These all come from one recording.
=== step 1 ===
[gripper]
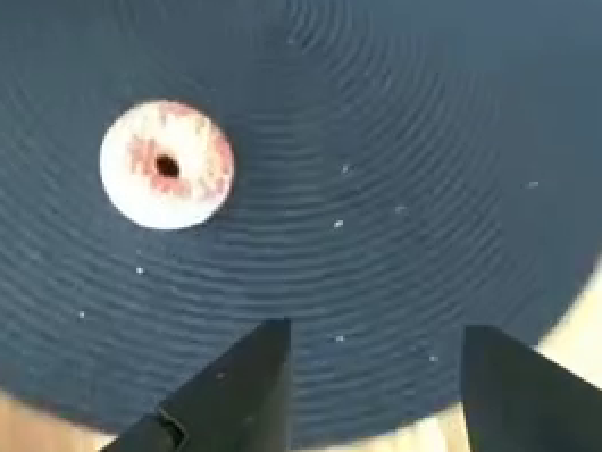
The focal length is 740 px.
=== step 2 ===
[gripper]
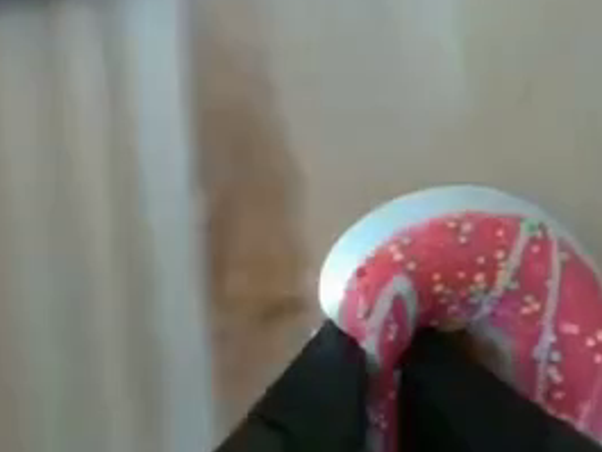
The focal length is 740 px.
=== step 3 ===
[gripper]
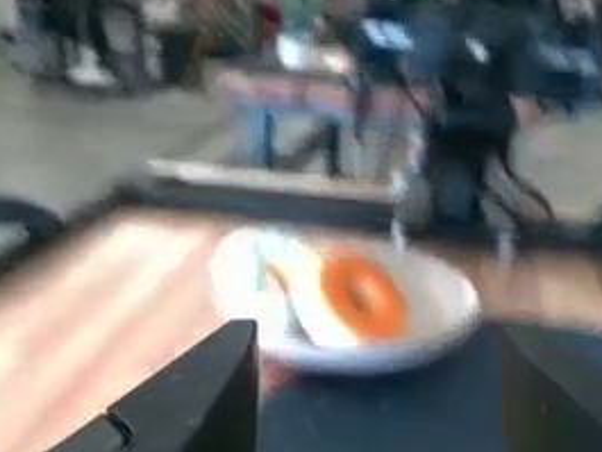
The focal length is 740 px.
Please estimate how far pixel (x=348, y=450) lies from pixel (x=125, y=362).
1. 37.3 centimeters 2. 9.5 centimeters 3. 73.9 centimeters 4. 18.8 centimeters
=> 4. 18.8 centimeters
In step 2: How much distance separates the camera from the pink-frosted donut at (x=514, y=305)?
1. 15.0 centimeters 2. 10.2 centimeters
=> 2. 10.2 centimeters
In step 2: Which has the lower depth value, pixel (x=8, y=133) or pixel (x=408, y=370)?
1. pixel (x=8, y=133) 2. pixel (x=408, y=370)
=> 2. pixel (x=408, y=370)
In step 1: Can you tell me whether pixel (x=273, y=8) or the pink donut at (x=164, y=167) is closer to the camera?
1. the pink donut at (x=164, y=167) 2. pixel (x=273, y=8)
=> 1. the pink donut at (x=164, y=167)
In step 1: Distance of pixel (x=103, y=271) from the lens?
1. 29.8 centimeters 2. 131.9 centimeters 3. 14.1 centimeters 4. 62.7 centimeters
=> 1. 29.8 centimeters
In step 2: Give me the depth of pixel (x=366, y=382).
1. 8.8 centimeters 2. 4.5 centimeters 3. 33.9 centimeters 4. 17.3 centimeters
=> 1. 8.8 centimeters
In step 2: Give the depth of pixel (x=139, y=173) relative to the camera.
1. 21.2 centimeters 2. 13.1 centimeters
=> 2. 13.1 centimeters
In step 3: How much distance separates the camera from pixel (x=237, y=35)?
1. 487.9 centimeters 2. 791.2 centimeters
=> 1. 487.9 centimeters
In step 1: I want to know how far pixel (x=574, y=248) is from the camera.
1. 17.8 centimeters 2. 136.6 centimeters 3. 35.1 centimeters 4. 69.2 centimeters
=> 3. 35.1 centimeters
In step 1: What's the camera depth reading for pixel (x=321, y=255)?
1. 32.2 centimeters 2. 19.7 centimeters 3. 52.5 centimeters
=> 1. 32.2 centimeters
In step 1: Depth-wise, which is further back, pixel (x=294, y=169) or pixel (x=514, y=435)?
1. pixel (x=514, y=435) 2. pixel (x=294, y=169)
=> 2. pixel (x=294, y=169)
